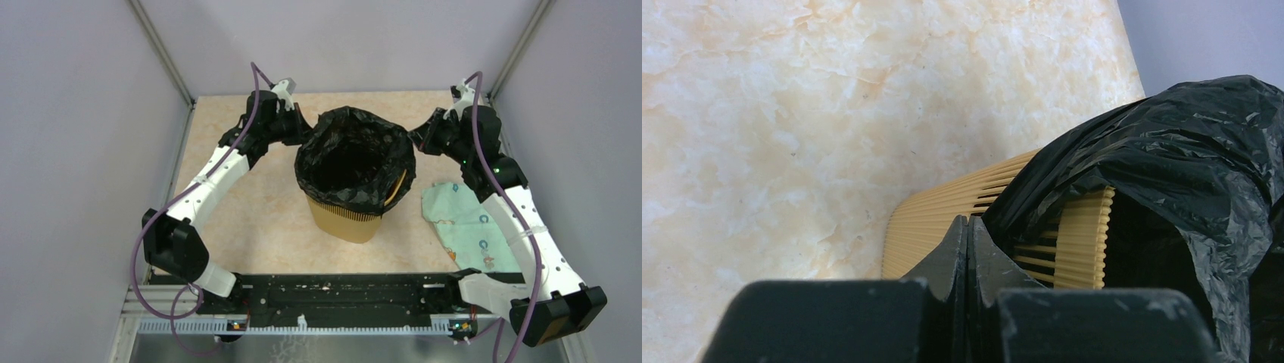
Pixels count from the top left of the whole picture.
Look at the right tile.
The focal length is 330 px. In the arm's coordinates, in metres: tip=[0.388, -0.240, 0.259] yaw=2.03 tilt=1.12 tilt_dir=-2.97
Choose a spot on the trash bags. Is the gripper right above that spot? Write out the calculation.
Trash bags: pixel (1188, 129)
Spot straight below the gripper: (858, 231)
Error right in the picture ≈ 0.040 m
Error up in the picture ≈ 0.029 m
Picture right, in the arm's axes = (cos(yaw), sin(yaw)) = (cos(2.03), sin(2.03)) = (-0.443, 0.896)
Picture up, in the arm's axes = (-sin(yaw), cos(yaw)) = (-0.896, -0.443)
Move = error right · picture right + error up · picture up = 0.040 · (-0.443, 0.896) + 0.029 · (-0.896, -0.443) = (-0.044, 0.023) m
Goal = tip + move = (0.388, -0.240) + (-0.044, 0.023) = (0.344, -0.217) m
Length of the move = √((-0.044)² + 0.023²) = 0.050 m
Lined up (within 0.02 m)? 0.050 ≥ 0.02, so no
